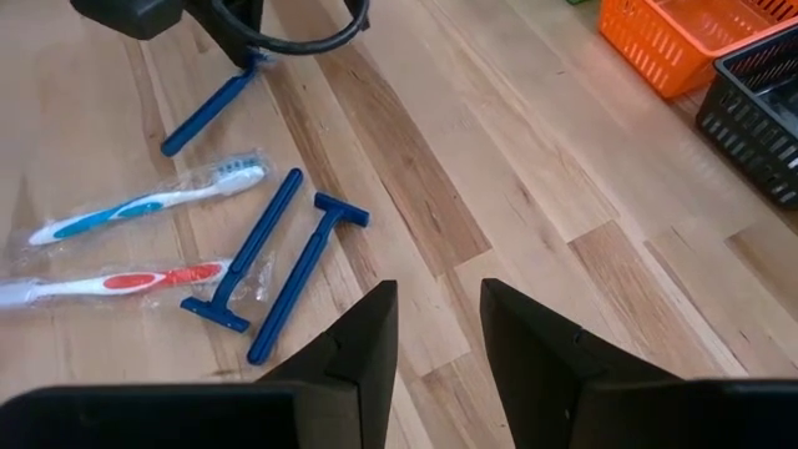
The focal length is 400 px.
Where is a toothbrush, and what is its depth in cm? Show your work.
Pixel: (242, 172)
Opposite edges: (37, 245), (263, 167)
Span in the image = √((263 - 37)² + (245 - 167)²) = 239 px
Actual span ≈ 16.4 cm
Depth = focal length · actual span / span in the image = 400 · 16.4 / 239 = 27.4 cm
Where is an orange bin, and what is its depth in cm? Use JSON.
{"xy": [671, 35], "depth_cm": 26.8}
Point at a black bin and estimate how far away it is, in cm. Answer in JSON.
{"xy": [746, 119], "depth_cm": 25.2}
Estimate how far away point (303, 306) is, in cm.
25.2
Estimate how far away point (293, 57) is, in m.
0.343
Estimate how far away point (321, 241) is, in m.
0.257
